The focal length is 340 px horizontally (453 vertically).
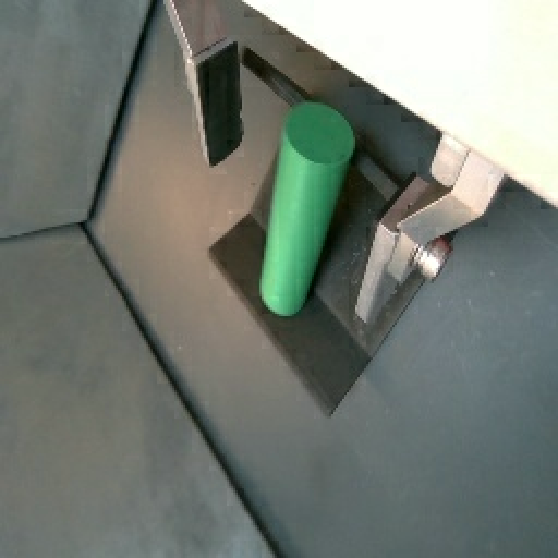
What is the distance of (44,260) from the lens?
36.8 cm

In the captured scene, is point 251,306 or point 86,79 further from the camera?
point 86,79

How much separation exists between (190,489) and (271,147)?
22.1cm

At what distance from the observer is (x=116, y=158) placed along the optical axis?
348 mm

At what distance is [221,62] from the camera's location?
14.1 cm

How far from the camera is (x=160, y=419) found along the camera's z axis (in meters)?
0.31

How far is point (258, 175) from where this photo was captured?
26.2cm

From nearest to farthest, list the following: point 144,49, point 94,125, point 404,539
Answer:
point 404,539 → point 144,49 → point 94,125

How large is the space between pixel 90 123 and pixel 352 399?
1.021 ft

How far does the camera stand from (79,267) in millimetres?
365

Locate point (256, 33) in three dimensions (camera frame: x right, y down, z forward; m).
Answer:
(-0.012, -0.138, 0.253)

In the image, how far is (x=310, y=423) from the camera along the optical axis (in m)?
0.26

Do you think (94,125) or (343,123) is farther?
(94,125)

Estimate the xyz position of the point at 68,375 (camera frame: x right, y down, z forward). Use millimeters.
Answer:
(-195, 70, 322)

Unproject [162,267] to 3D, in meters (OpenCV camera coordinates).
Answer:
(-0.106, -0.009, 0.325)

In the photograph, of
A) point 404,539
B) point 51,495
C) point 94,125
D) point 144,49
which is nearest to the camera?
point 404,539

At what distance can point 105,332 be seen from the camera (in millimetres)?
338

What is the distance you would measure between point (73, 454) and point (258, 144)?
0.26 metres

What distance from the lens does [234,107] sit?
0.16 meters

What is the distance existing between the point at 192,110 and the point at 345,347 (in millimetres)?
196

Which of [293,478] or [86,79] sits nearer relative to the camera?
[293,478]

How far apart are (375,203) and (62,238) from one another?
0.34 meters

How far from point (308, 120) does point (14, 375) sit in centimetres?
33.6
